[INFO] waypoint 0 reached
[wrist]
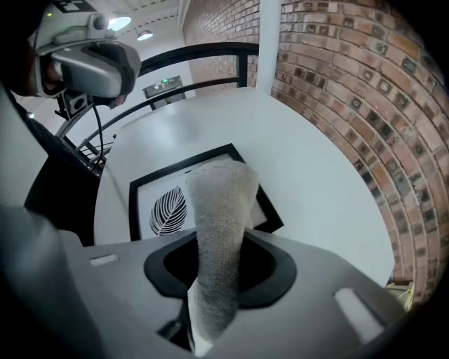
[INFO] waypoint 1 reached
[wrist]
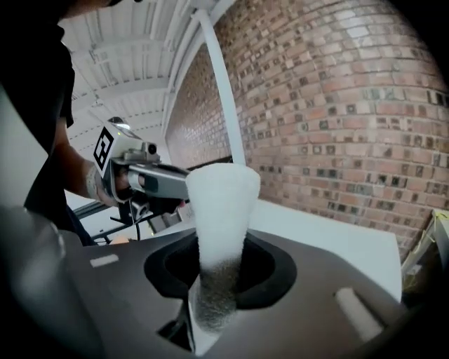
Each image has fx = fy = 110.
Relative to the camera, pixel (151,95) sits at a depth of 79.3 inches.
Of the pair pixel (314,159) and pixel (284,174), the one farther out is pixel (284,174).
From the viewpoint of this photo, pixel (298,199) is 23.8 inches away.
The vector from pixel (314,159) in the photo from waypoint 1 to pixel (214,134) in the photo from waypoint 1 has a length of 39.4 inches.
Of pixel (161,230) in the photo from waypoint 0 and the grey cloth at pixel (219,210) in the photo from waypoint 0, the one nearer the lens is the grey cloth at pixel (219,210) in the photo from waypoint 0.
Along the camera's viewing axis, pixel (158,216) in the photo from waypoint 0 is 5.3 inches out.
